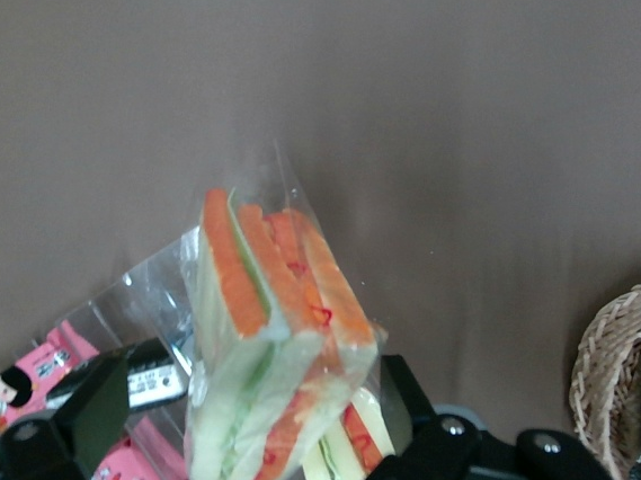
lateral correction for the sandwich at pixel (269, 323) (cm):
0.6 to the right
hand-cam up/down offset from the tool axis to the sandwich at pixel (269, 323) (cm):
2.6 up
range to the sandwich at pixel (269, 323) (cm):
12.1
